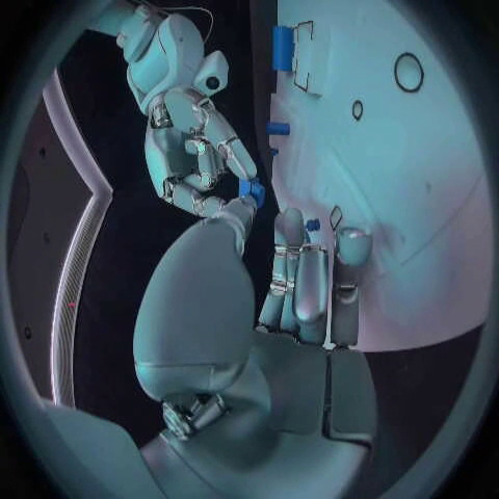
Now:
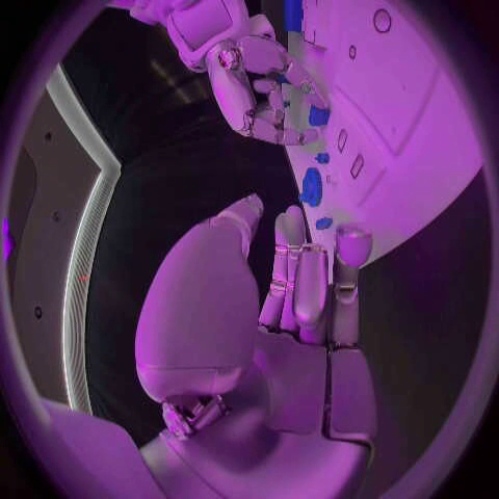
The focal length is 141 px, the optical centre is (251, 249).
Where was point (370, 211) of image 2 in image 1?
[363, 307]
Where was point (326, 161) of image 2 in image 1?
[317, 229]
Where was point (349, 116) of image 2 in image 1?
[348, 190]
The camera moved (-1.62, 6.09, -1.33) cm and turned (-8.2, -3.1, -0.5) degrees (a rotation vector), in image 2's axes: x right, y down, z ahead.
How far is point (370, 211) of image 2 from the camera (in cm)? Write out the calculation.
Same point in image 1: (363, 307)
Lens distortion: too large to triangulate
Estimated depth ~ 11.3 cm
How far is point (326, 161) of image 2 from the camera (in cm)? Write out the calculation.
Same point in image 1: (317, 229)
Lens distortion: too large to triangulate
Estimated depth ~ 17.7 cm
